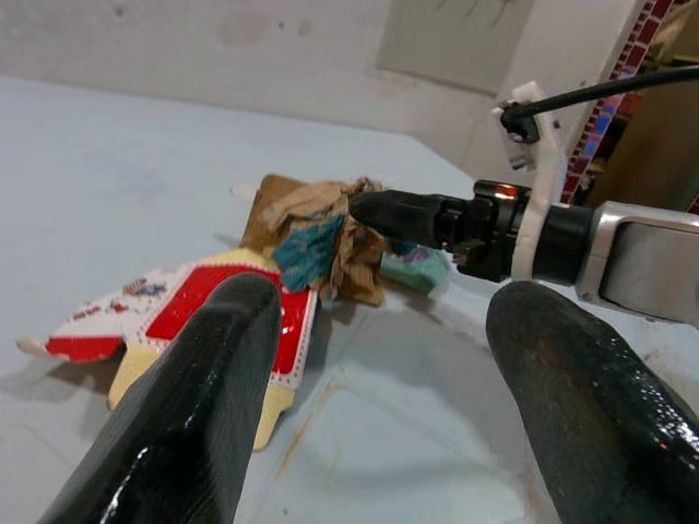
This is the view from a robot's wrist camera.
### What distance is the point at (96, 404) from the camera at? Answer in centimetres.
Its depth is about 19.0 centimetres.

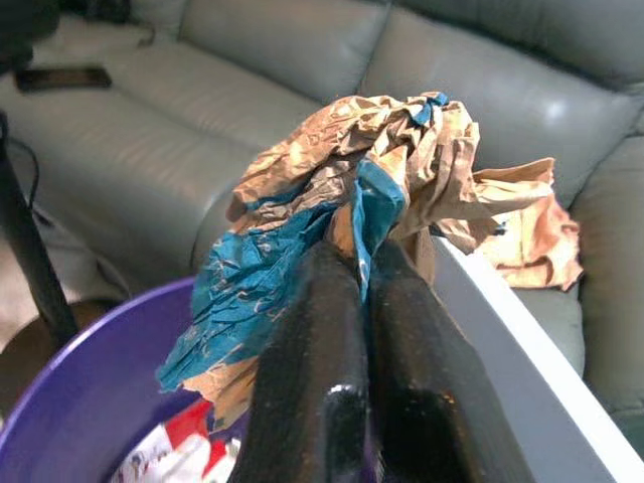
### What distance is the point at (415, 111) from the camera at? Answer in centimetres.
Its depth is about 11.1 centimetres.

